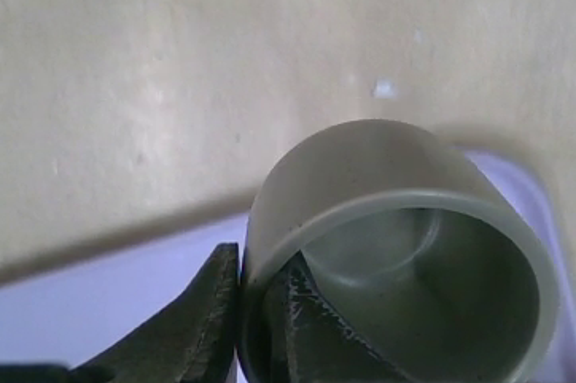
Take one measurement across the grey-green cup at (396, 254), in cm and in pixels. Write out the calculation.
Physical size ≈ 5.7 cm
Edges: (244, 267), (540, 243)
Size in the image = √((540 − 244)² + (267 − 243)²) = 297 px
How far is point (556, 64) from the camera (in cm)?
22.1
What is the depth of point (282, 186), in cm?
14.2
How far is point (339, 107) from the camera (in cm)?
23.1
